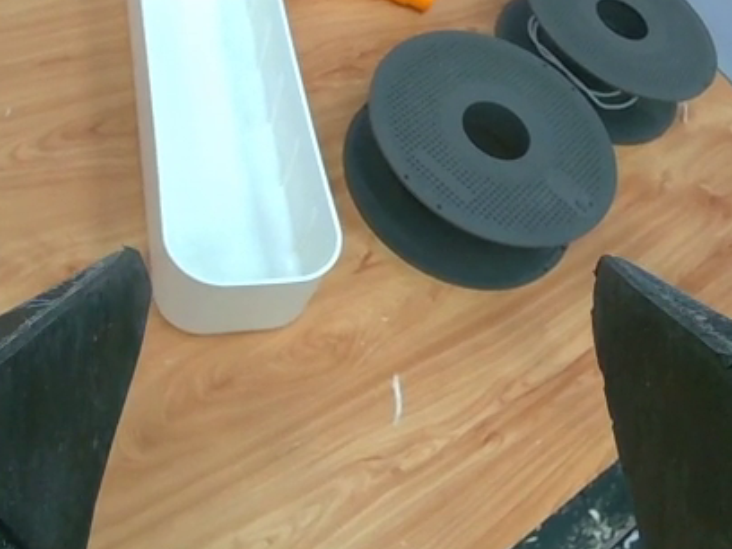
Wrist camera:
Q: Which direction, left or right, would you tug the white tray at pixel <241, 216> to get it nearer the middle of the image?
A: right
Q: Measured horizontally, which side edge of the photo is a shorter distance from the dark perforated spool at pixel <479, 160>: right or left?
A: right
